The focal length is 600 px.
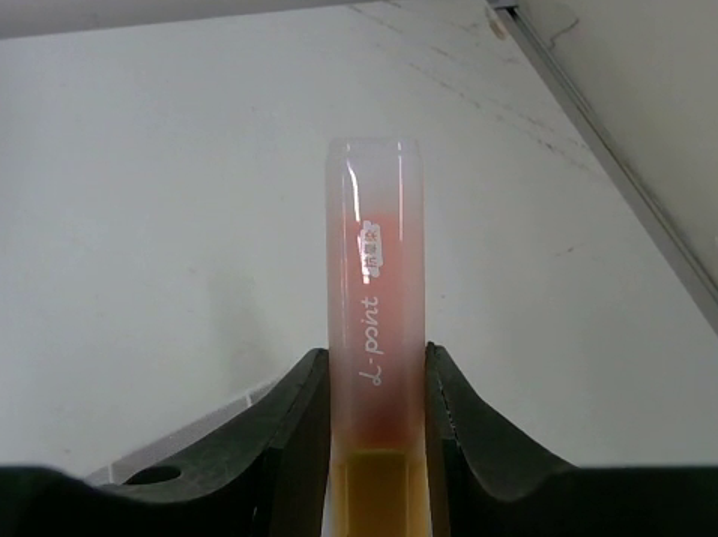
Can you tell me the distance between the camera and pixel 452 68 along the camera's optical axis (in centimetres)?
48.2

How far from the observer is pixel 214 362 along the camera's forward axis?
32.5 cm

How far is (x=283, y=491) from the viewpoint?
0.270ft

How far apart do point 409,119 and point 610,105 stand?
0.162 metres

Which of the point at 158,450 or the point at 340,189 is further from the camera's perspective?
the point at 158,450

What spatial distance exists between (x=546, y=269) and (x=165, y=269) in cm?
23.3

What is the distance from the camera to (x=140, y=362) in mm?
323

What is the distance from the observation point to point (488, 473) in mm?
70

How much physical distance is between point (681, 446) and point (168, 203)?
0.336 metres

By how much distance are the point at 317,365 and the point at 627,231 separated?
1.081ft

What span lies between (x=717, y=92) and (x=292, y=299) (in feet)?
0.952

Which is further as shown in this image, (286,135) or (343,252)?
(286,135)

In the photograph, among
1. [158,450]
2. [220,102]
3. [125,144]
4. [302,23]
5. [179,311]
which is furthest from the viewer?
[302,23]

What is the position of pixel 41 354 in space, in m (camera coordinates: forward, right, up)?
(0.323, -0.168, -0.046)

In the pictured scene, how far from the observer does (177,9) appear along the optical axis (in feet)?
1.690

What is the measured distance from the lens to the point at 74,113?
427 mm

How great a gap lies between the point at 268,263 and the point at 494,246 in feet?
0.472

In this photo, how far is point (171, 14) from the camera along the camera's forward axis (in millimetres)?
516

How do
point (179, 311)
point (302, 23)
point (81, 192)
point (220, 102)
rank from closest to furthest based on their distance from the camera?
1. point (179, 311)
2. point (81, 192)
3. point (220, 102)
4. point (302, 23)

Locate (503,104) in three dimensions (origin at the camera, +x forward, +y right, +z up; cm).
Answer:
(46.1, 11.4, 12.9)

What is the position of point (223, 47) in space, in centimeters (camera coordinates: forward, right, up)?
(47.9, -10.7, 17.4)

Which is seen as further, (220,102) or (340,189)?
(220,102)

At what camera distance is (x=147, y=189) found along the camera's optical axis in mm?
391
